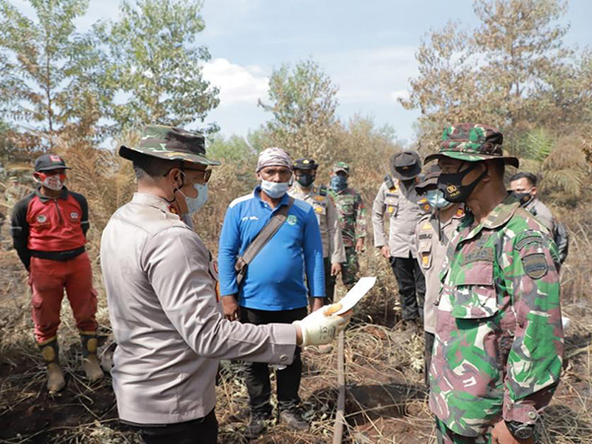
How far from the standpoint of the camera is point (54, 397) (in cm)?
395

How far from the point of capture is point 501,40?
19267 millimetres

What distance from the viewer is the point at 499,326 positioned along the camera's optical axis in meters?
1.76

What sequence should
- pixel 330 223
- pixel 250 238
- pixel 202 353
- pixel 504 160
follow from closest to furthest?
pixel 202 353 < pixel 504 160 < pixel 250 238 < pixel 330 223

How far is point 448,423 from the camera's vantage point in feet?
6.29

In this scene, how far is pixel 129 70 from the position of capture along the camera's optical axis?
673 inches

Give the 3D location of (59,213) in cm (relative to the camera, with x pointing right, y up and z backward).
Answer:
(-230, 8, -413)

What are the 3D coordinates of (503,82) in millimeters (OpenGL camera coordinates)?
(9228, 6202, -18399)

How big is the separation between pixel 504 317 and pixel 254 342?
3.45 feet

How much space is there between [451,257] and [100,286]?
262 inches

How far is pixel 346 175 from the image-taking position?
21.1 feet

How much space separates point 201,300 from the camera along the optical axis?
156 centimetres

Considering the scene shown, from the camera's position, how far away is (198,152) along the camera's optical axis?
6.36ft

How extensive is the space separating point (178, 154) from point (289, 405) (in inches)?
93.6

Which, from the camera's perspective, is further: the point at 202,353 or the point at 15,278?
the point at 15,278

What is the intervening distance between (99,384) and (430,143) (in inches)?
537

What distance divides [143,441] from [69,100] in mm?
16122

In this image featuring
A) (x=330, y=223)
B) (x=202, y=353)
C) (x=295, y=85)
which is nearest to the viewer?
(x=202, y=353)

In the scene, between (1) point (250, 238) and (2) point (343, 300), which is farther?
(1) point (250, 238)

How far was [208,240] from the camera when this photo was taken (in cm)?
1015

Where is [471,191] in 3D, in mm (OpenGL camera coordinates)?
(814, 140, -1928)

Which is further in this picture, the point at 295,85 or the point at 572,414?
the point at 295,85

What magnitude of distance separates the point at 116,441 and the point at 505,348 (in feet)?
9.57
